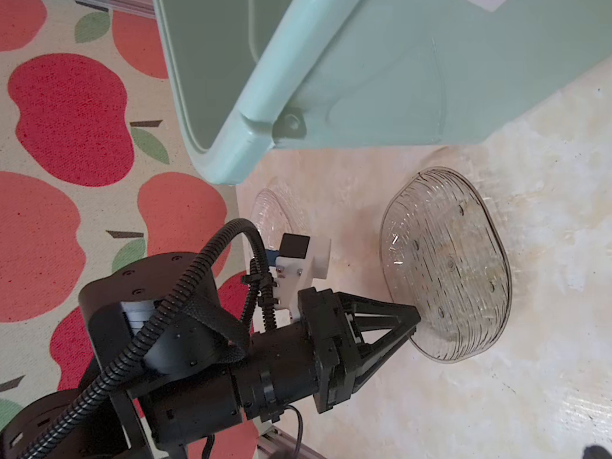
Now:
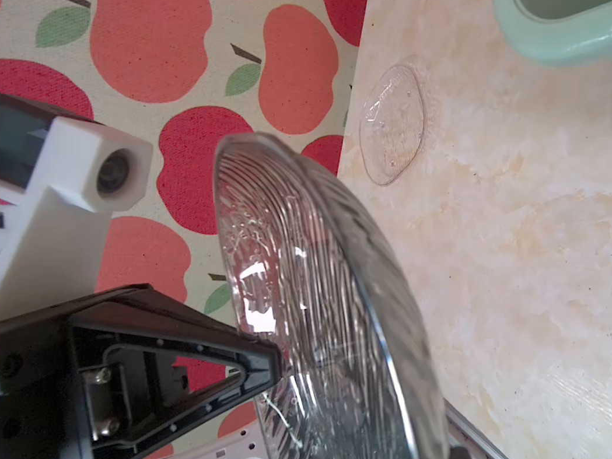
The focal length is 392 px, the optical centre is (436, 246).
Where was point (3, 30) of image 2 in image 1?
out of view
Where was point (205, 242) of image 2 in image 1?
hidden
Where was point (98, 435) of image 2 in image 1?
moved
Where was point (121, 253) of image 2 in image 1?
out of view
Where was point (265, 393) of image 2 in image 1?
moved
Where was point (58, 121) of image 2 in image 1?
moved
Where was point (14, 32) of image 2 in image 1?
out of view
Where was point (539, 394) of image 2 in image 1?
out of view
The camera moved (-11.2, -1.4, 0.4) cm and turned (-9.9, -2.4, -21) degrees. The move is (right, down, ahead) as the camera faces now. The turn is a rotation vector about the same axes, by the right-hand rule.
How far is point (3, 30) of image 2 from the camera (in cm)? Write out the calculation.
In image 1: out of view, so can't triangulate
Depth ~ 43.9 cm
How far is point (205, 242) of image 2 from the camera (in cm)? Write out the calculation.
In image 1: hidden, so can't triangulate
Depth ~ 63.5 cm
